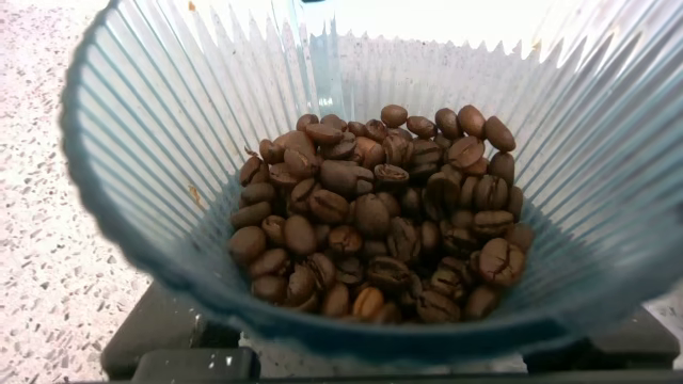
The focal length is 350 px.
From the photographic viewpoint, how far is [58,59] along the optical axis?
0.795 feet

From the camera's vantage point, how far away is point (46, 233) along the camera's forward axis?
16.2 centimetres

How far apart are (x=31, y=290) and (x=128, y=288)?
0.144 feet

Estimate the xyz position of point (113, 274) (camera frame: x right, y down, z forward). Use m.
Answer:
(-0.096, 0.036, 0.148)

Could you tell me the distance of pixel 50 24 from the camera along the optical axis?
270mm

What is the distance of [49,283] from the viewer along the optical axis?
0.15 meters

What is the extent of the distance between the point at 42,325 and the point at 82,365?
0.090 ft

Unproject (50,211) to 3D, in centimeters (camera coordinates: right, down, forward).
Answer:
(-14.1, 1.0, 16.9)

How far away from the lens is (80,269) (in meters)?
0.15

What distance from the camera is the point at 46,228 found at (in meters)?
0.16

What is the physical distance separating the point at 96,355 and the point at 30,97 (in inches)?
7.32

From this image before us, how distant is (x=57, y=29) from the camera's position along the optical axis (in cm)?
26.5

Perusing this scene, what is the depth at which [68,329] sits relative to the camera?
0.14m

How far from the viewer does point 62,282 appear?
0.15m

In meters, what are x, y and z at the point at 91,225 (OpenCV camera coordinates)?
(-0.116, 0.017, 0.163)
